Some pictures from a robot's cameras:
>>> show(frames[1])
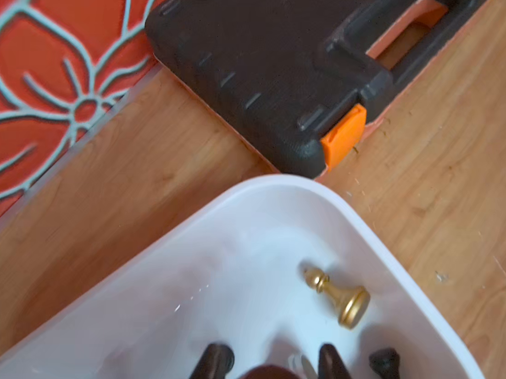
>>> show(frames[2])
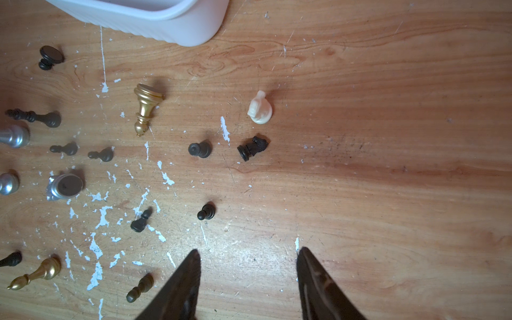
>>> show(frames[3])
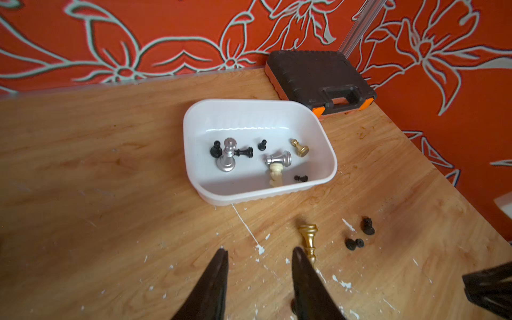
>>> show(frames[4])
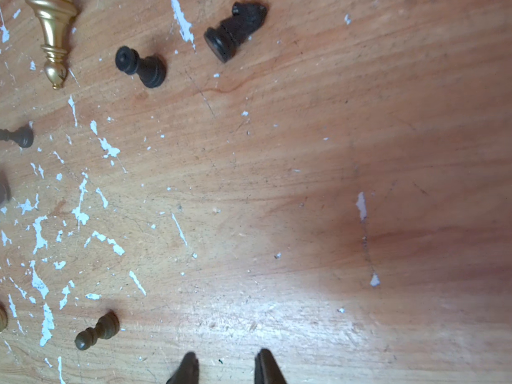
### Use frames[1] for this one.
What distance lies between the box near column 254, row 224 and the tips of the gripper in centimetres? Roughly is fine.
10 centimetres.

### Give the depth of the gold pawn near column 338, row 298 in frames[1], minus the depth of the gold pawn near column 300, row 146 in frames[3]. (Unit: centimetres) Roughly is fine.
-19 centimetres.

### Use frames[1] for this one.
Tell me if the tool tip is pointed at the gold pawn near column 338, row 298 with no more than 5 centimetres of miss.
No.

